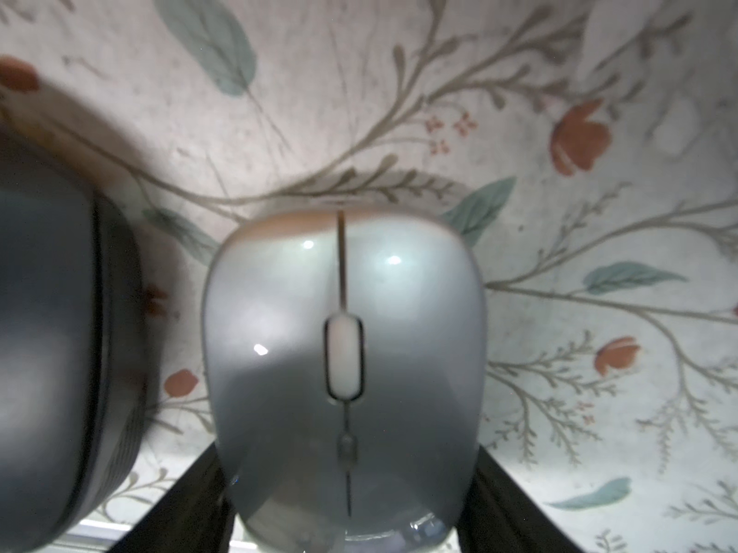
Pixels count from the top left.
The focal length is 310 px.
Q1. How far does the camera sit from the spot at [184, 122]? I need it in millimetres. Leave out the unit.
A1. 58

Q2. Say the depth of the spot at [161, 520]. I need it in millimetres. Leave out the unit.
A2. 61

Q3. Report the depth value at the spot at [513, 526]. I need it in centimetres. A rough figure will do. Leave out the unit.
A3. 6

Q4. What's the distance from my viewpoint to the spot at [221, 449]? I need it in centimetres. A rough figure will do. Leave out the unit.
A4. 7

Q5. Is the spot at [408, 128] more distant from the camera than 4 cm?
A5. yes

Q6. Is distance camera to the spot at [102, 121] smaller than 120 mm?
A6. yes

